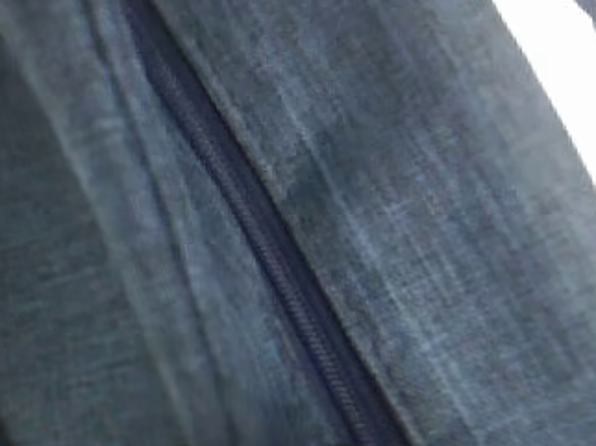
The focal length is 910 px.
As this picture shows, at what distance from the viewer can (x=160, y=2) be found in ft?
0.361

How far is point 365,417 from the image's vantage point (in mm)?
114

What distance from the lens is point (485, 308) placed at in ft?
0.389

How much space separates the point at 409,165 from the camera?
11.6 cm

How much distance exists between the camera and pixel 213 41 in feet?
0.364

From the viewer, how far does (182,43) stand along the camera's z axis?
0.110 m

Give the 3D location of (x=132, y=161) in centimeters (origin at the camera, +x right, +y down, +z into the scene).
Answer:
(-1.8, -0.7, 10.1)

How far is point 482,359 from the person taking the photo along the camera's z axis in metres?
0.118

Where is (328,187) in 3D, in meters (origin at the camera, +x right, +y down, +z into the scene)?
(0.004, -0.004, 0.113)

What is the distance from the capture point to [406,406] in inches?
4.48

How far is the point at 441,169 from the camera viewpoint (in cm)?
11.7

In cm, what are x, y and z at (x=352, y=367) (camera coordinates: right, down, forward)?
(0.7, 1.8, 11.3)
